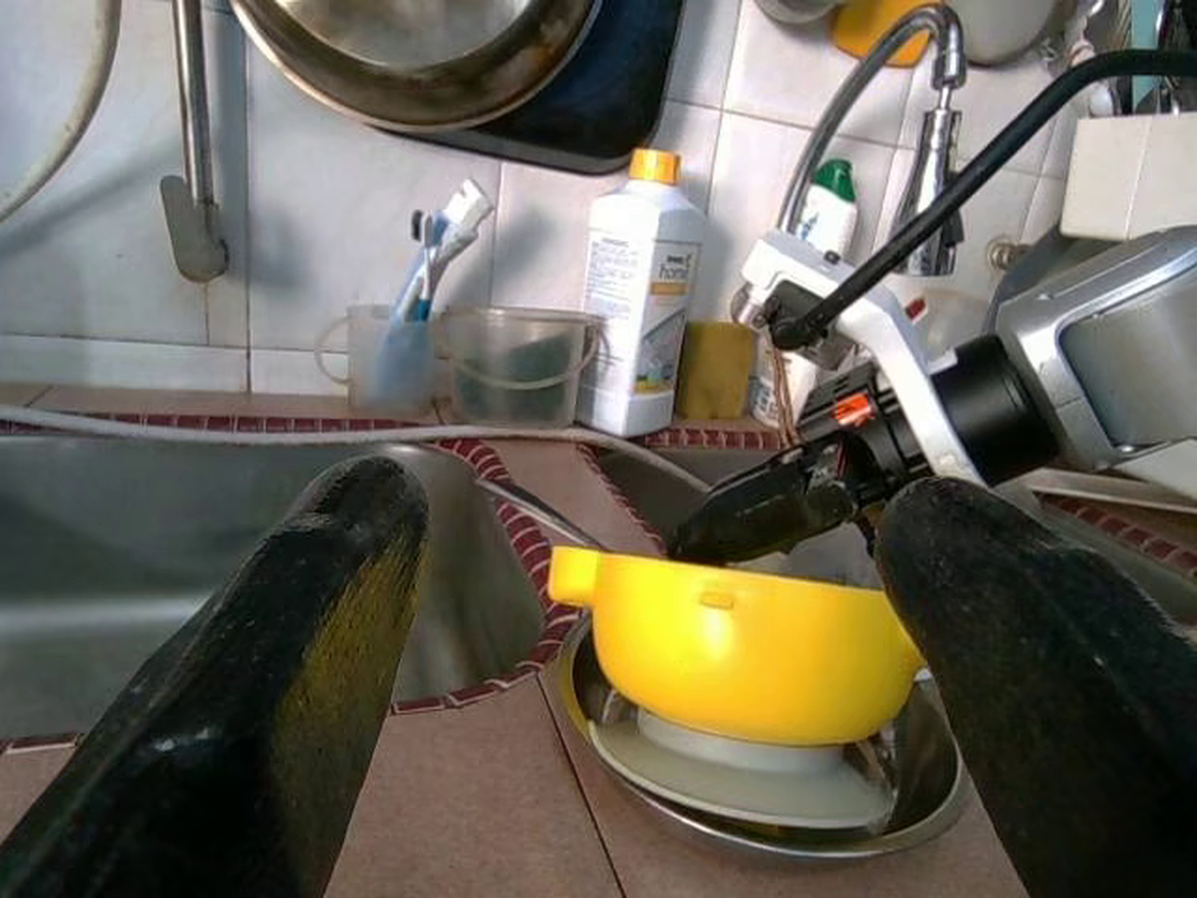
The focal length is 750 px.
depth at the bowl at <730, 653>	8 inches.
length of the bowl at <730, 653>	4 inches.
